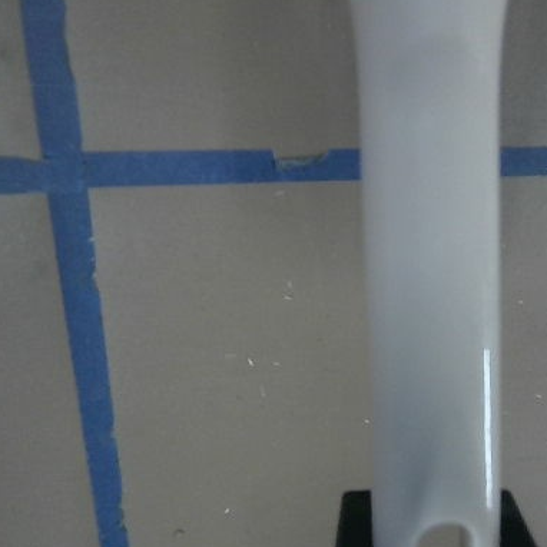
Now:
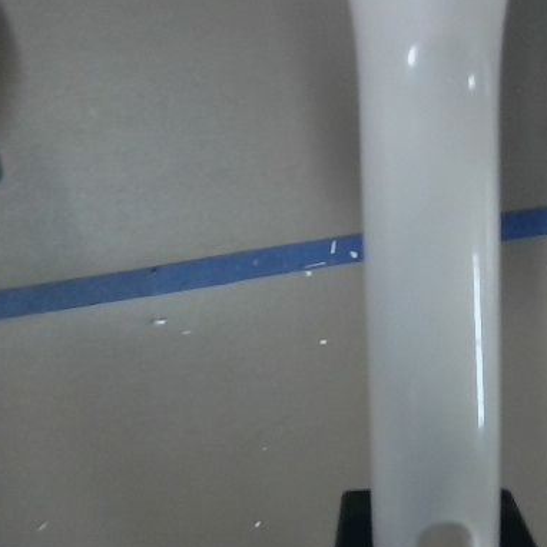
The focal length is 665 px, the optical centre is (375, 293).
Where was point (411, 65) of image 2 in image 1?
moved
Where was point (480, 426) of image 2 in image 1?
moved
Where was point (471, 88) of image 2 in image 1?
moved
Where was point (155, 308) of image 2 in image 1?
out of view
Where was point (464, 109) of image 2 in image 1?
moved
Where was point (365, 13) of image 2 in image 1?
moved
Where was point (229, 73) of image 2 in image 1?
out of view
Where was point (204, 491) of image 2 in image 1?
out of view
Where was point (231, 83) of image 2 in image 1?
out of view
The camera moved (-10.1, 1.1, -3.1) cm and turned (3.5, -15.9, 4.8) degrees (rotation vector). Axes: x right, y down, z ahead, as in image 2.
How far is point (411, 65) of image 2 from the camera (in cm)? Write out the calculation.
Same point in image 1: it moved, so can't triangulate
Depth ≈ 10.4 cm
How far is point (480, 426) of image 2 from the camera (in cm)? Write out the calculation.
Same point in image 1: it moved, so can't triangulate
Depth ≈ 11.6 cm
